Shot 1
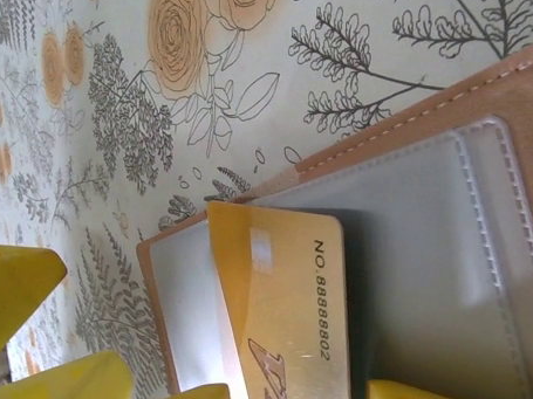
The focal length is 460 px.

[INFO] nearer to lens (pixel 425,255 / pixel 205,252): Pixel 425,255.
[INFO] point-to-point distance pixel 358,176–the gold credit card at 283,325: 37 mm.
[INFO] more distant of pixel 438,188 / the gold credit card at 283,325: The gold credit card at 283,325.
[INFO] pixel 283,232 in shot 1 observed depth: 97 mm.
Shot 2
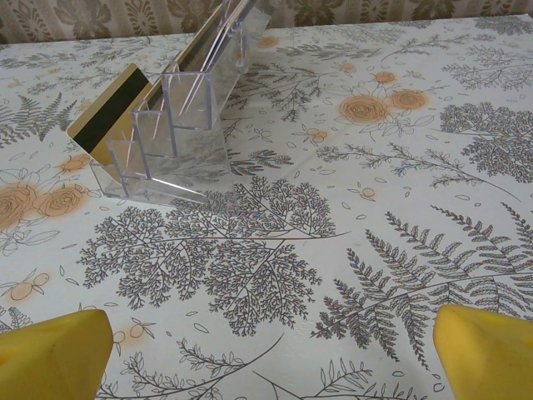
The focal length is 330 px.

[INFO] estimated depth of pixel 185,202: 218 mm.
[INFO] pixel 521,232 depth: 187 mm.
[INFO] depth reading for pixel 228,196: 214 mm.
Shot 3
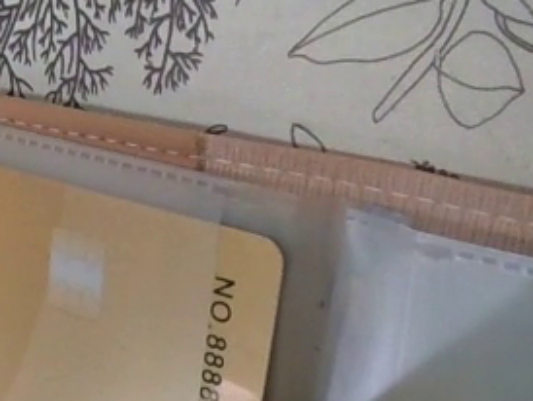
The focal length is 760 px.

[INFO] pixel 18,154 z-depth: 107 mm.
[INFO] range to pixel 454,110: 83 mm.
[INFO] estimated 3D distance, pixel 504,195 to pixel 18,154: 66 mm.
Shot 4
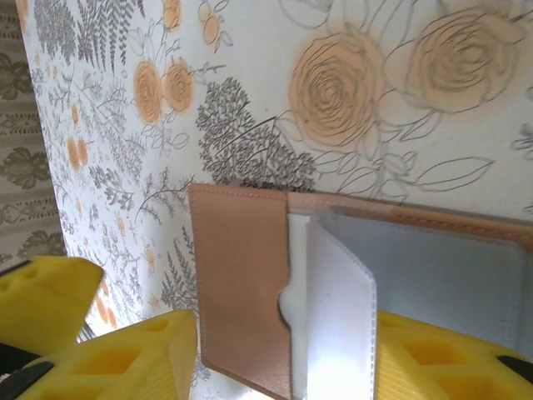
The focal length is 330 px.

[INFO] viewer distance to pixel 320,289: 124 mm.
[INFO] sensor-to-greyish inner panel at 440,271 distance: 100 mm.
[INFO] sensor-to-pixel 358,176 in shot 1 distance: 93 mm.
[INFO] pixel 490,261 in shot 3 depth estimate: 82 mm.
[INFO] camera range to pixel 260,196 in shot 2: 218 mm.
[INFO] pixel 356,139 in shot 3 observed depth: 88 mm.
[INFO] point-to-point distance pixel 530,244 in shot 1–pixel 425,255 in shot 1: 19 mm.
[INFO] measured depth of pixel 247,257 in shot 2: 189 mm.
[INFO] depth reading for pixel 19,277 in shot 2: 189 mm.
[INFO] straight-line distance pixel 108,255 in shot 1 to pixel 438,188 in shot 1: 190 mm.
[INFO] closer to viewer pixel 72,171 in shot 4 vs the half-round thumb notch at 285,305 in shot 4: The half-round thumb notch at 285,305 in shot 4.
